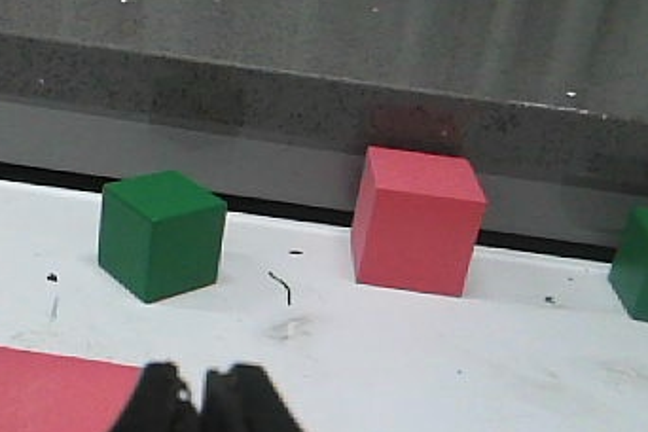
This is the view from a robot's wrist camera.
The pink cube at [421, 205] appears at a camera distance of 49.6 centimetres.
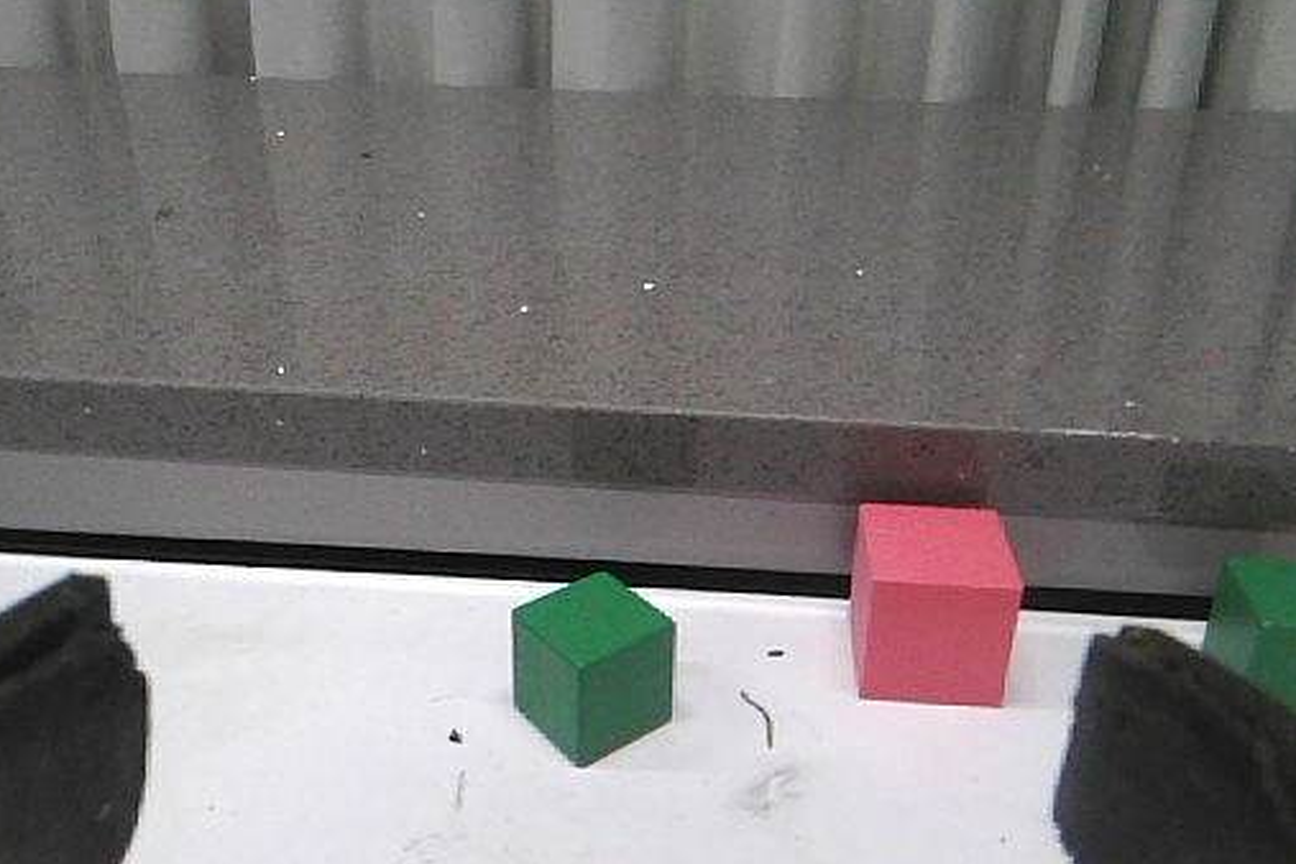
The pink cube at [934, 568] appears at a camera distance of 50.8 centimetres.
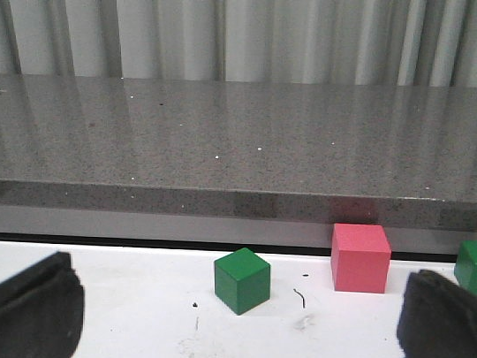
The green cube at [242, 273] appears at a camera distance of 47.7 centimetres.
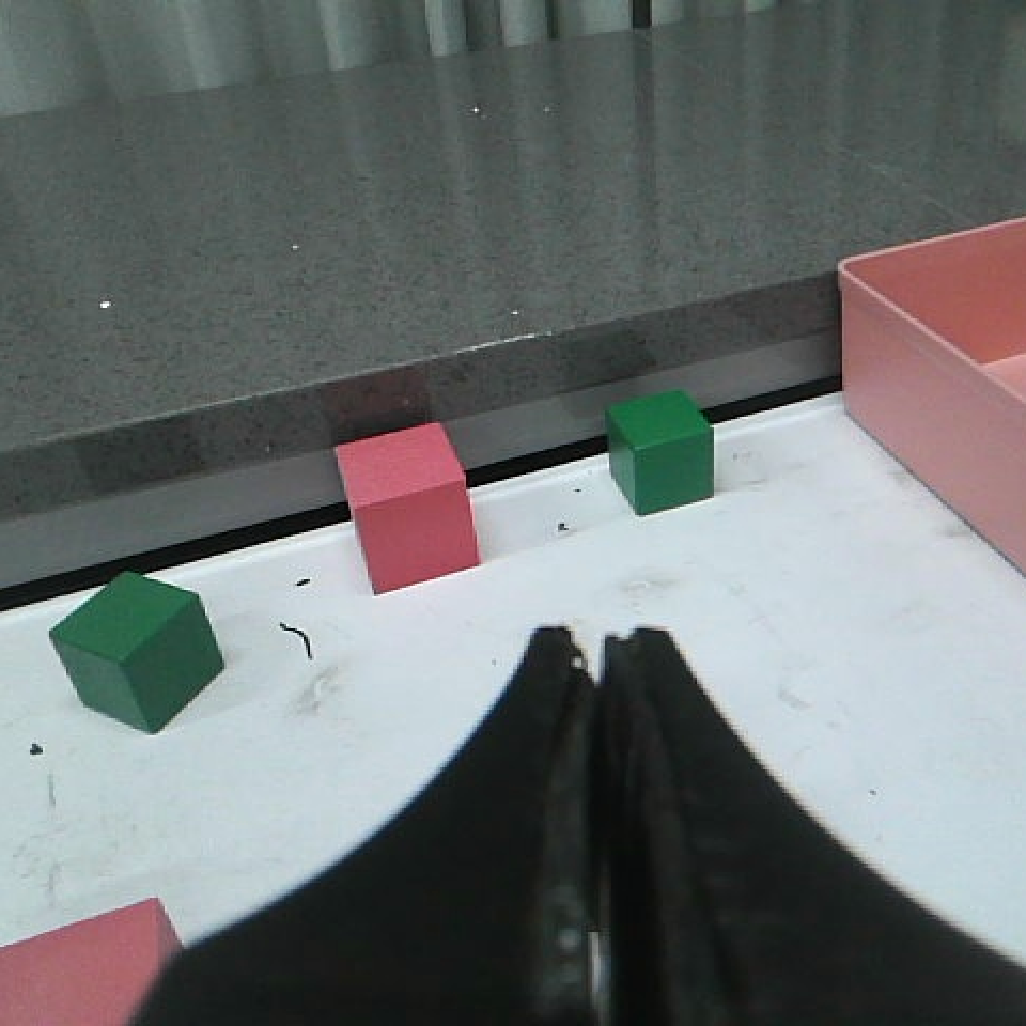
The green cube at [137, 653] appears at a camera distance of 47.2 centimetres.
